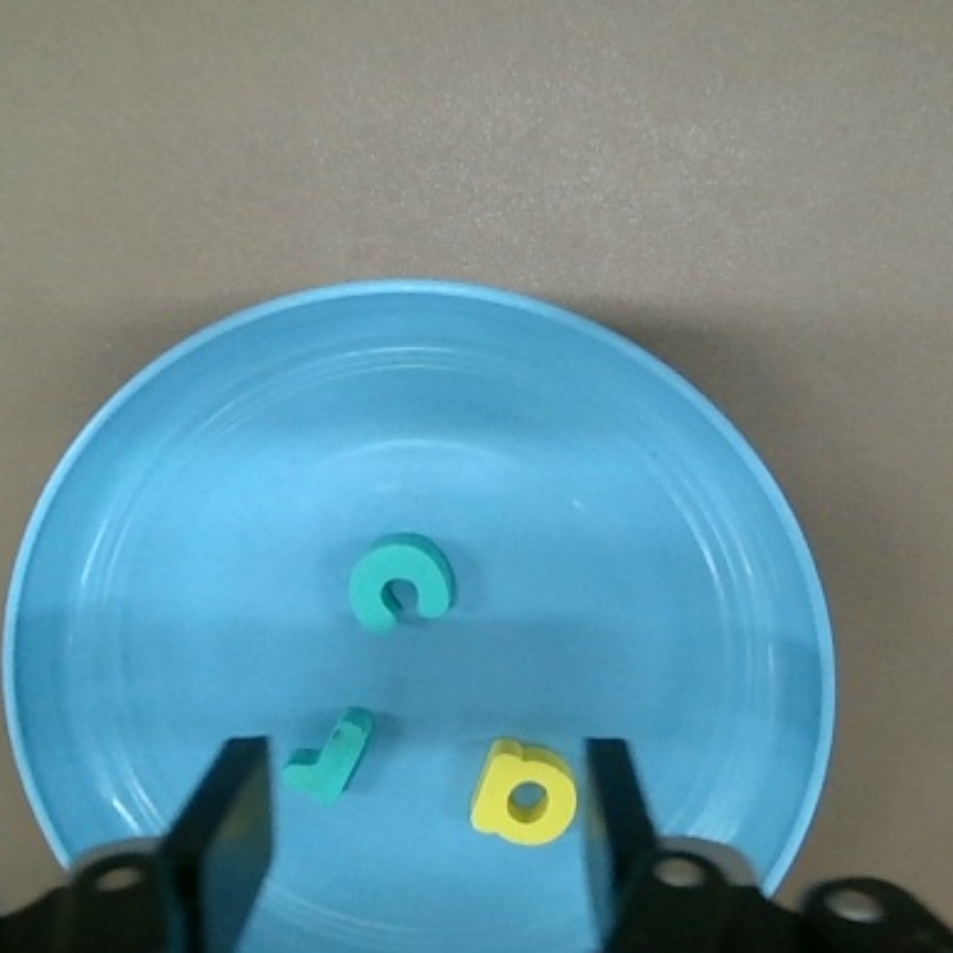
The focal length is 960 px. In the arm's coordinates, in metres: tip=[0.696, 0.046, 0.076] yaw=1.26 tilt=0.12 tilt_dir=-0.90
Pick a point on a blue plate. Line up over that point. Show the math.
Blue plate: at (639, 597)
Spot straight below the gripper: (465, 610)
Gap right in the image ≈ 0.044 m
Gap up in the image ≈ 0.004 m
Image right, in the arm's axes = (cos(yaw), sin(yaw)) = (cos(1.26), sin(1.26)) = (0.306, 0.952)
Image up, in the arm's axes = (-sin(yaw), cos(yaw)) = (-0.952, 0.306)
Move = gap right * image right + gap up * image up = 0.044 * (0.306, 0.952) + 0.004 * (-0.952, 0.306) = (0.010, 0.043) m
New position = tip + move = (0.696, 0.046) + (0.010, 0.043) = (0.706, 0.089) m
Distance to move = sqrt(0.010^2 + 0.043^2) = 0.044 m
Lined up to begin with (within 0.02 m)? 0.044 >= 0.02, so no
